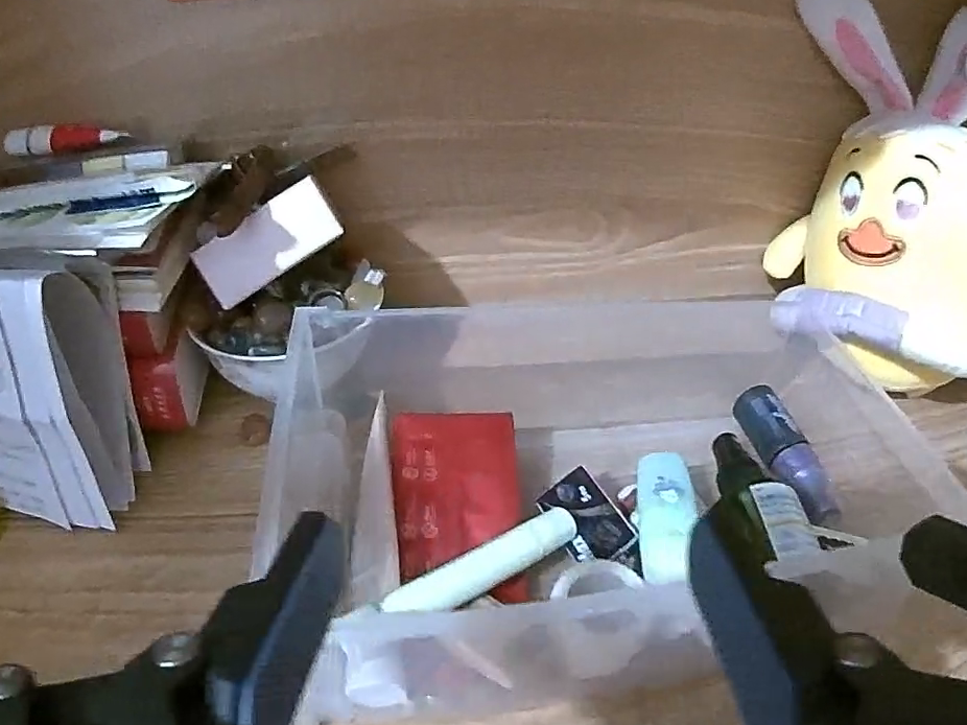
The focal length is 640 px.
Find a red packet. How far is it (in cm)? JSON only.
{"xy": [451, 464], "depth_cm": 27.5}
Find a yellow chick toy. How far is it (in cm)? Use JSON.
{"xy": [910, 256], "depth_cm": 31.9}
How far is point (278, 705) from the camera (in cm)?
7.2
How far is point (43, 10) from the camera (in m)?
0.245
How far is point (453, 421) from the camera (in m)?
0.289
